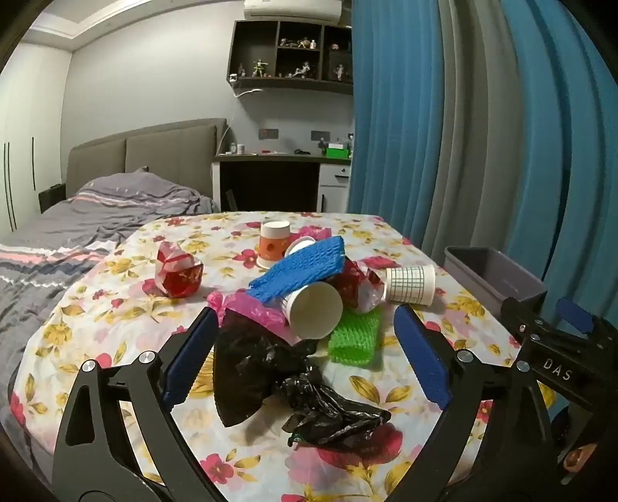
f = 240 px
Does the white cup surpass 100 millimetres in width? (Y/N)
N
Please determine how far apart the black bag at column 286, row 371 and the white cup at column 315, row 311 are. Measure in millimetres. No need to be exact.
Roughly 87 millimetres in a straight line.
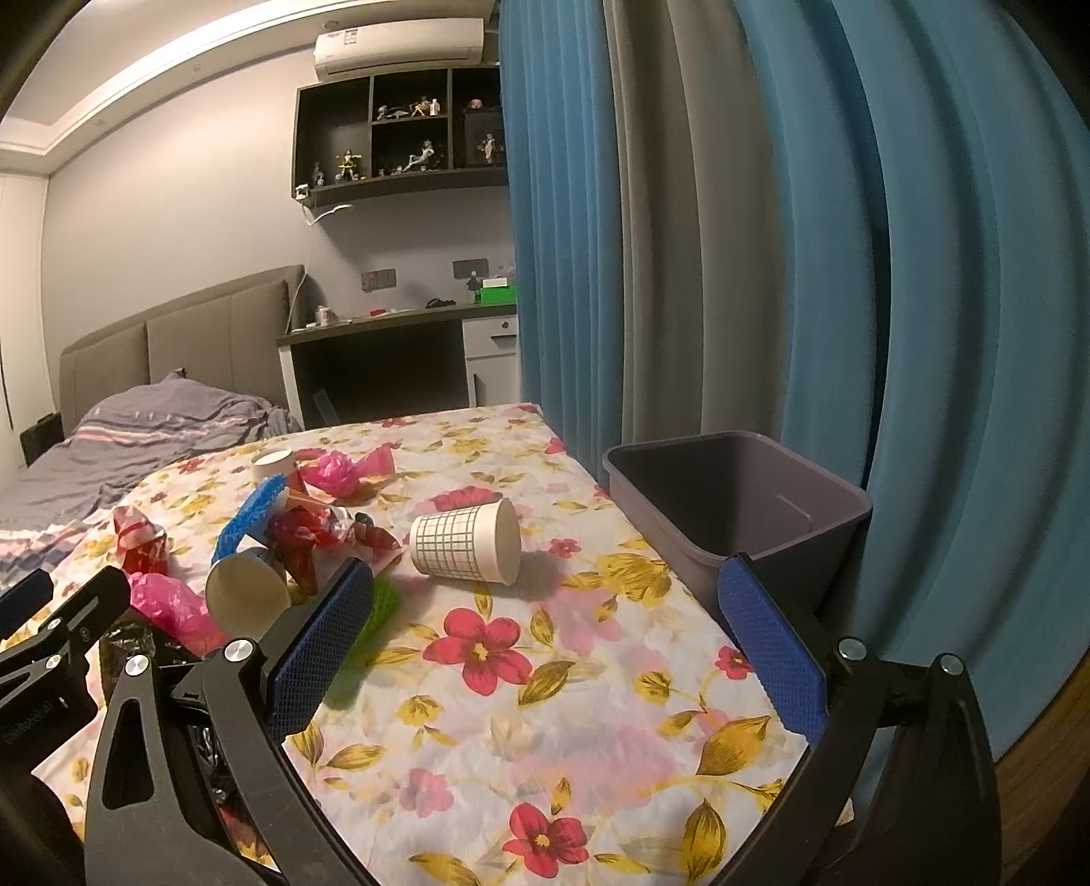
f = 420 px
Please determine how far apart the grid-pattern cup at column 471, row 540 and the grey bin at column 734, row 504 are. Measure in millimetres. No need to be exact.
Roughly 386 millimetres in a straight line.
